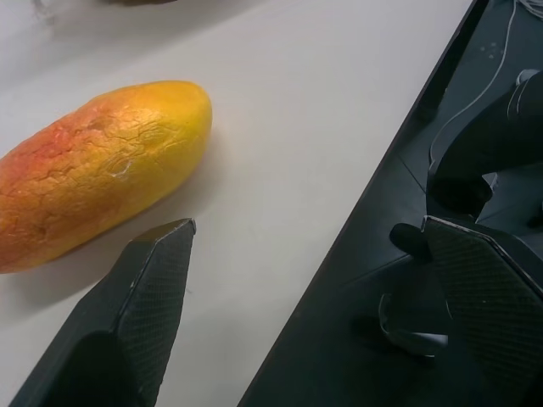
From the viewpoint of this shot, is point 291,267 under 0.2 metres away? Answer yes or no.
Yes.
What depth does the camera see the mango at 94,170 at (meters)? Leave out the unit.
0.120
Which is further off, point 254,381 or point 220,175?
point 220,175
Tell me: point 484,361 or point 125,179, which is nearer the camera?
point 484,361
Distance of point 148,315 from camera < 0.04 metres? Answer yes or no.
No.
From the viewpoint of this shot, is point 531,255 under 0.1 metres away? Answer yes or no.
Yes.
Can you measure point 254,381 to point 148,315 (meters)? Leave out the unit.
0.071
